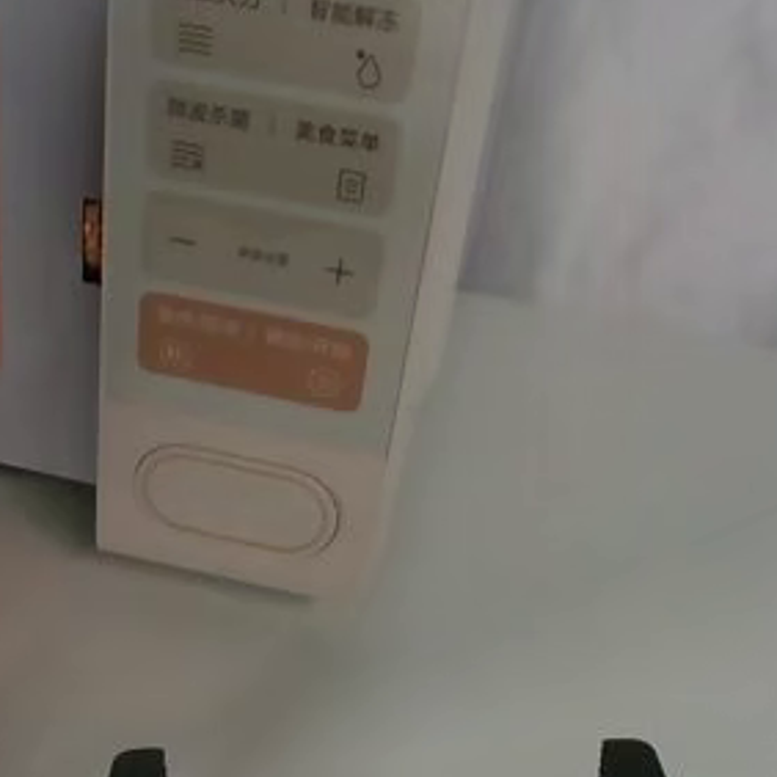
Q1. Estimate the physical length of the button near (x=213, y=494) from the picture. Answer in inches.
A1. Looks like 2.2 inches.

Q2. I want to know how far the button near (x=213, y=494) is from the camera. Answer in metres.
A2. 0.297 metres from the camera.

